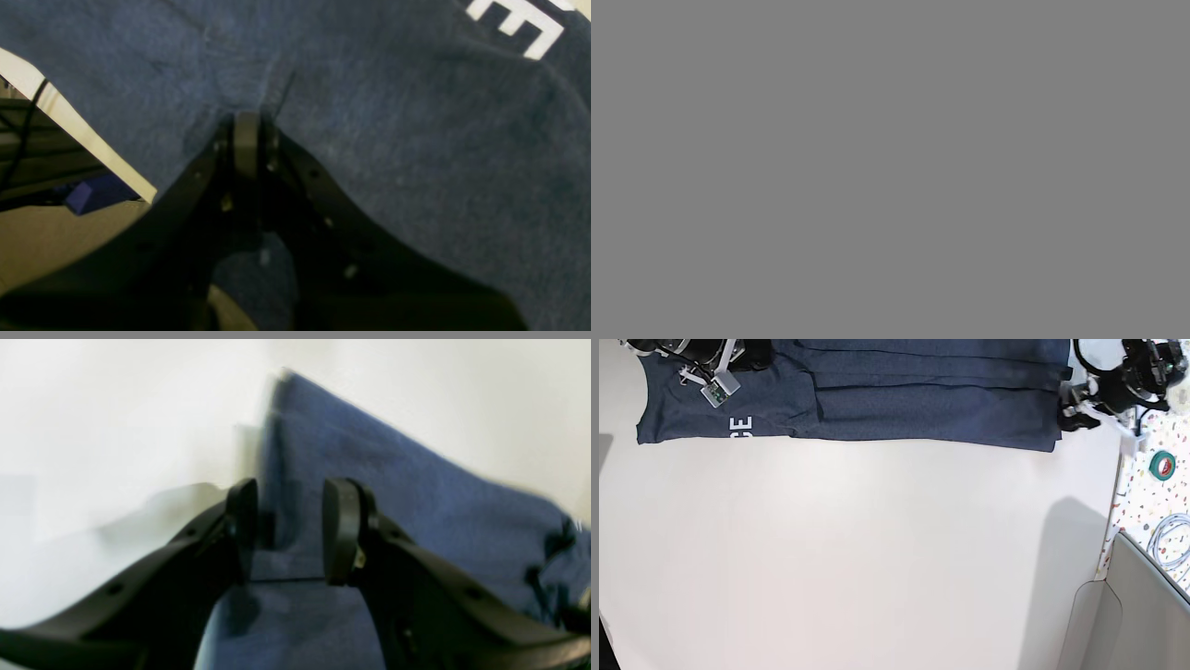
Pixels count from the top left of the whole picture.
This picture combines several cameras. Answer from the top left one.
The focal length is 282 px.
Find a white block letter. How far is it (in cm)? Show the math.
Position in the image: (518, 18)
Edge pixels: (505, 34), (528, 1)
Size in pixels = sqrt((528 - 505)**2 + (34 - 1)**2) = 40 px
Actual size ~ 1.5 cm
Distance = focal length * actual size / size in pixels = 282 * 1.5 / 40 = 10.6 cm
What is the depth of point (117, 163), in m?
0.167
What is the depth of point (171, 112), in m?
0.149
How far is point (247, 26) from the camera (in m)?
0.136
